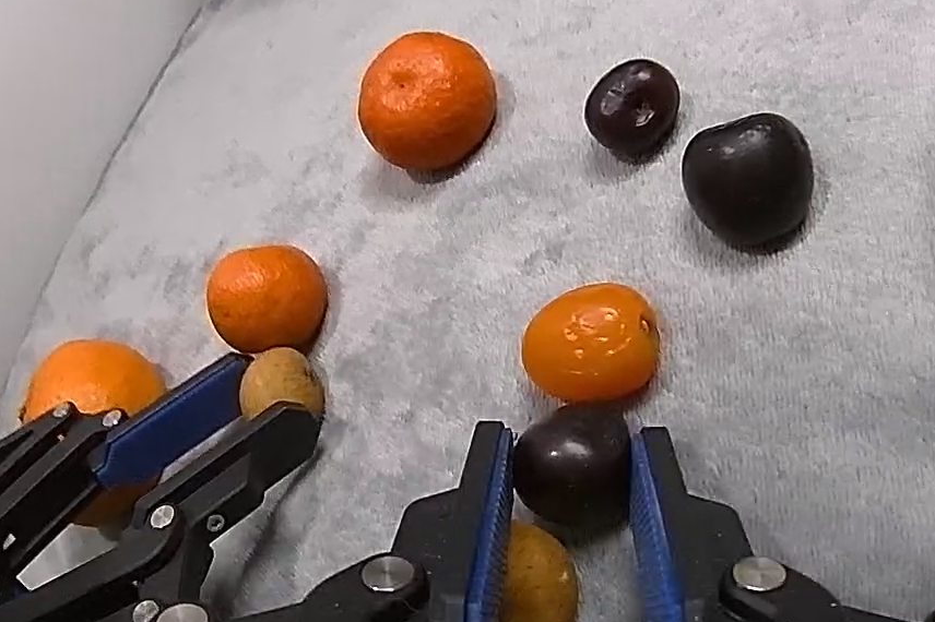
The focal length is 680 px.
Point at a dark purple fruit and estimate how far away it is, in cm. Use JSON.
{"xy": [749, 169], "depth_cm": 12.4}
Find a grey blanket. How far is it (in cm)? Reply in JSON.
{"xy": [913, 421], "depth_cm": 10.4}
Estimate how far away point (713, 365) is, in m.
0.13
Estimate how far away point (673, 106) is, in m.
0.15
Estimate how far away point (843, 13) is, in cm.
14.7
